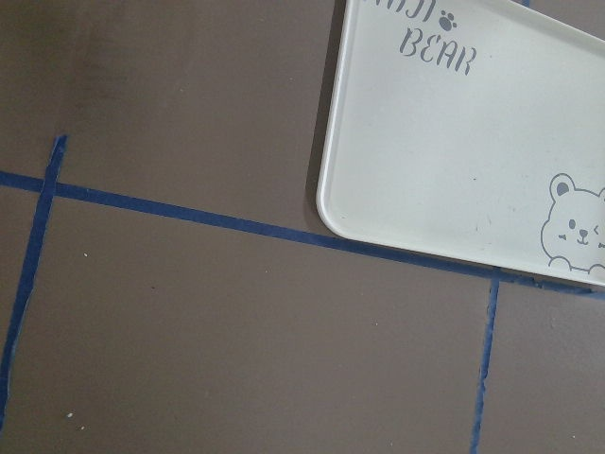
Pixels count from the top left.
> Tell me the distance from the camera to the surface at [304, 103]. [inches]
15.0 inches
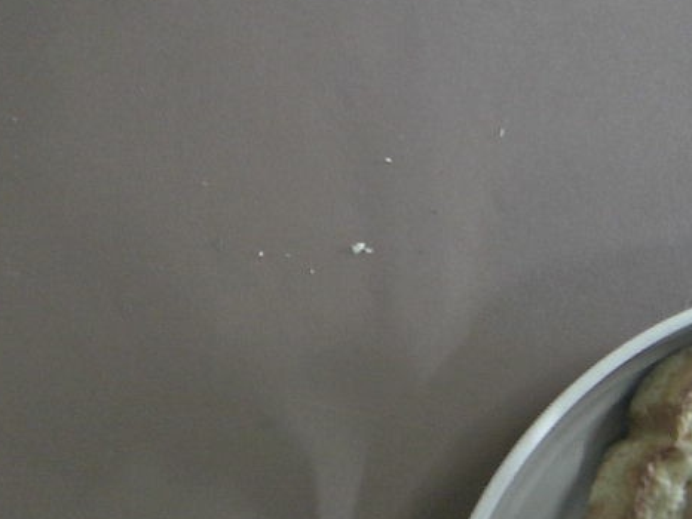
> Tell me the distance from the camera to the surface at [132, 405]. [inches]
6.8 inches
